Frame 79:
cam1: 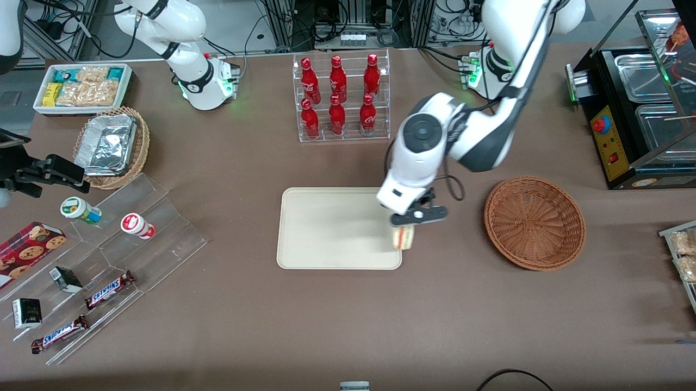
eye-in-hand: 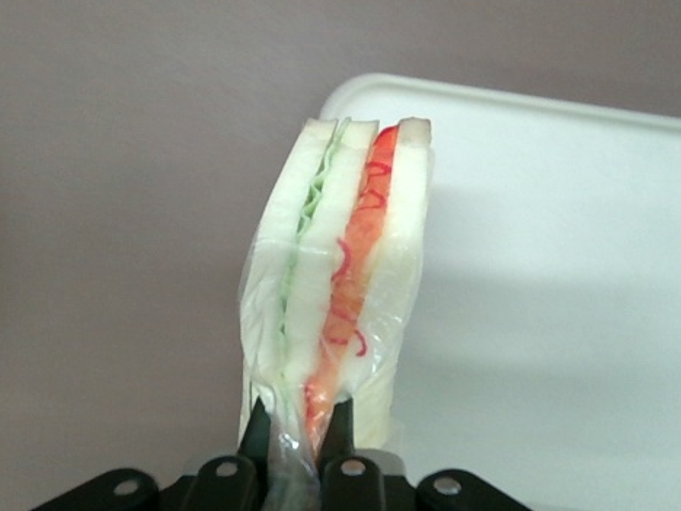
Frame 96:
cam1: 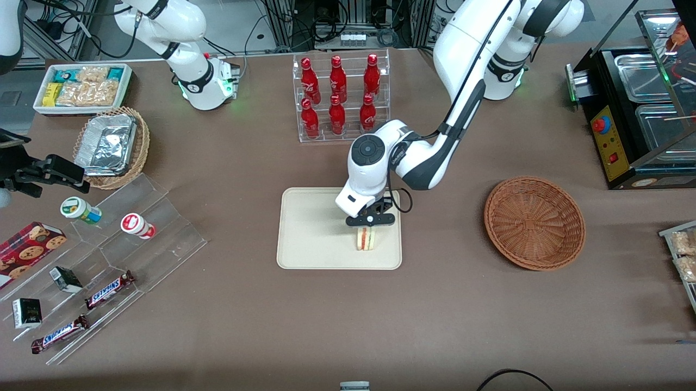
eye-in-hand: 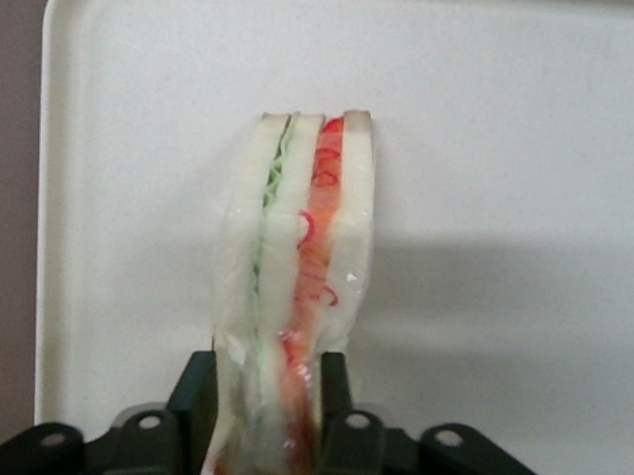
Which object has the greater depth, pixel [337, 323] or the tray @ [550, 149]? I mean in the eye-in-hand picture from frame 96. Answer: The tray @ [550, 149]
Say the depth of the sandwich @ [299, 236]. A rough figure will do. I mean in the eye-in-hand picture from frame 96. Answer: 0.16m
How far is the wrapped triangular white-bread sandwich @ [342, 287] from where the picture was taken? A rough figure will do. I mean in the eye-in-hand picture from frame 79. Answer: 0.15m
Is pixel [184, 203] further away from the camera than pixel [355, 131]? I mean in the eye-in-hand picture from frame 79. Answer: Yes
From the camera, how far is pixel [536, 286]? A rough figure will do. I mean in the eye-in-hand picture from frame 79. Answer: 0.33m
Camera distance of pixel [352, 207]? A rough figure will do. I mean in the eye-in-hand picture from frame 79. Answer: 0.16m
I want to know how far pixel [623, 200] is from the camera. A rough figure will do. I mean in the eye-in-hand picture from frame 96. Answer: 0.23m
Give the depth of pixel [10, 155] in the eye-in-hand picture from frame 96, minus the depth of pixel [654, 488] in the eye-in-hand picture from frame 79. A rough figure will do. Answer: -0.13m
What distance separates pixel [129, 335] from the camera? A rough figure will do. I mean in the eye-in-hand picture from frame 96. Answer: 0.23m
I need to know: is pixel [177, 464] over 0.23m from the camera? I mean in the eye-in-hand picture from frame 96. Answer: No
